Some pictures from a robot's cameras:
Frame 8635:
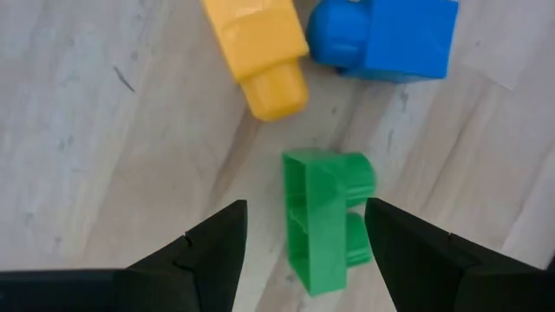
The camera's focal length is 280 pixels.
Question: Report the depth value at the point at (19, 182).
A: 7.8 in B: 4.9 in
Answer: B: 4.9 in

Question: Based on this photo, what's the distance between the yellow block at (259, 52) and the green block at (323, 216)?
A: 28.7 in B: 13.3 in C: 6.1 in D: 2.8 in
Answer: D: 2.8 in

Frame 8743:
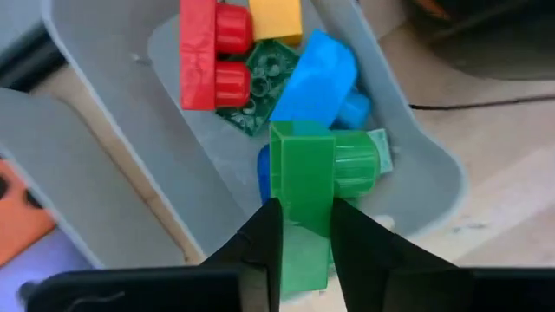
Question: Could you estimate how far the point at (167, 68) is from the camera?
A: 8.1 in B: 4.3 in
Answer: A: 8.1 in

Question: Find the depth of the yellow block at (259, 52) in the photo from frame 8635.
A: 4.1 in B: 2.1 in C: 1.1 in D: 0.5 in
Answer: A: 4.1 in

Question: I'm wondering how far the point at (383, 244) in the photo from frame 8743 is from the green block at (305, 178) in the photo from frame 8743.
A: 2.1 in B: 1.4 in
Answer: B: 1.4 in

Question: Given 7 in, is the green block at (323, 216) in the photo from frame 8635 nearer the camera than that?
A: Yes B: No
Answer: A: Yes

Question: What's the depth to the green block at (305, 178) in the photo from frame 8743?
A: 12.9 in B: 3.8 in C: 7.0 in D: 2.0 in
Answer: B: 3.8 in

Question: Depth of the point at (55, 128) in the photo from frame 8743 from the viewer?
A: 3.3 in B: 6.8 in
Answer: B: 6.8 in

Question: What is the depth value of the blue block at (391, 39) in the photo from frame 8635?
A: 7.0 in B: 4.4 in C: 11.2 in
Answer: B: 4.4 in

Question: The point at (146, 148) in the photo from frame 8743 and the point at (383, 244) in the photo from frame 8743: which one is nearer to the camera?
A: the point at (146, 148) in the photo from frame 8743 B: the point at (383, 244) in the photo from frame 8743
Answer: B: the point at (383, 244) in the photo from frame 8743

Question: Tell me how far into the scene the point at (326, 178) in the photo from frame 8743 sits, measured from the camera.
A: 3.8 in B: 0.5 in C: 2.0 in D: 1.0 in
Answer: A: 3.8 in

